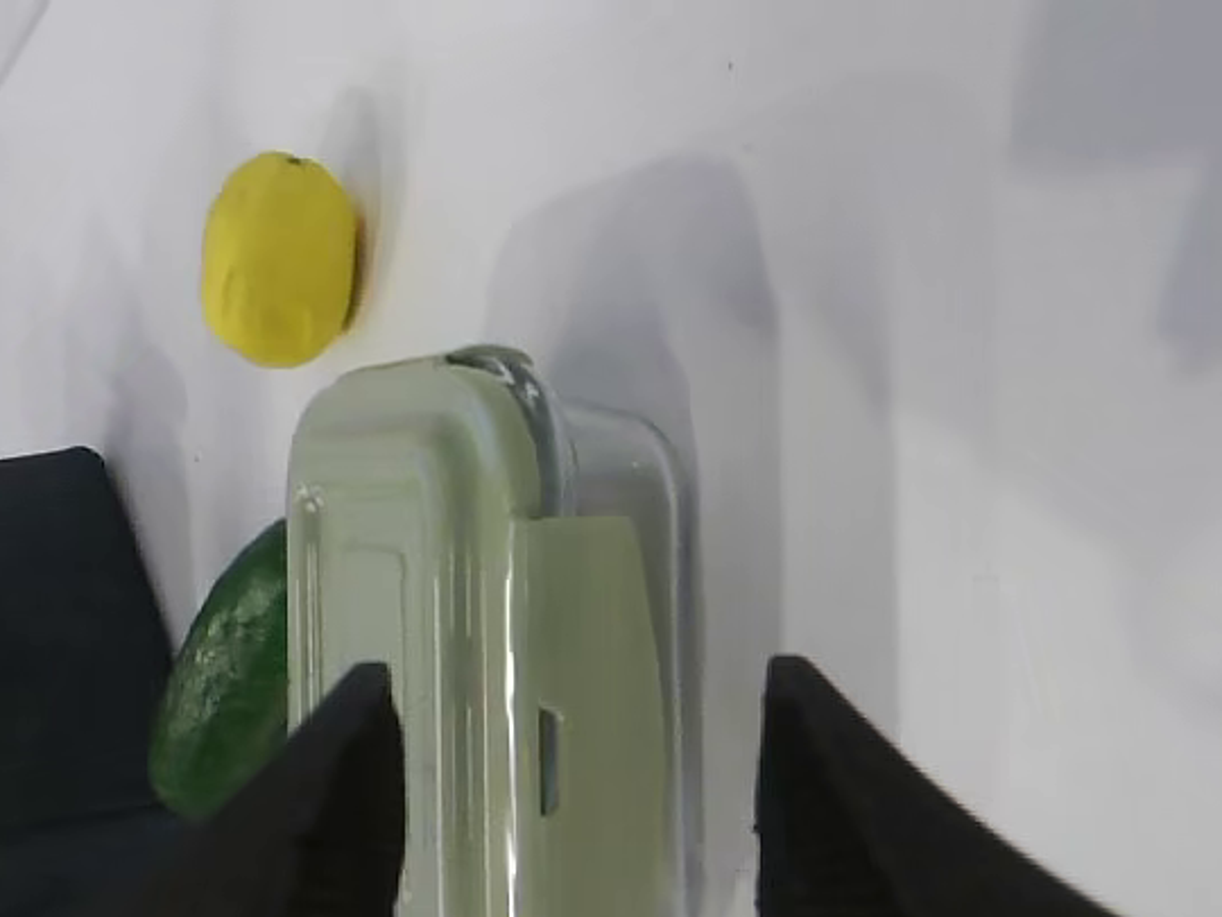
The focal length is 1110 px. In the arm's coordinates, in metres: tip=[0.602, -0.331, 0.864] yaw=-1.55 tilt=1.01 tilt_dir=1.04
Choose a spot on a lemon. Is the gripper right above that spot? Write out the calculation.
Lemon: pixel (279, 254)
Where the gripper would land: (1016, 674)
Gap right in the image ≈ -0.215 m
Gap up in the image ≈ 0.106 m
Image right, in the arm's axes = (cos(yaw), sin(yaw)) = (cos(-1.55), sin(-1.55)) = (0.021, -1.000)
Image up, in the arm's axes = (-sin(yaw), cos(yaw)) = (1.000, 0.021)
Move = gap right × image right + gap up × image up = -0.215 × (0.021, -1.000) + 0.106 × (1.000, 0.021) = (0.101, 0.217) m
New position = tip + move = (0.602, -0.331) + (0.101, 0.217) = (0.703, -0.114) m
Distance to move = √(0.101² + 0.217²) = 0.239 m
Lined up (within 0.02 m)? 0.239 ≥ 0.02, so no
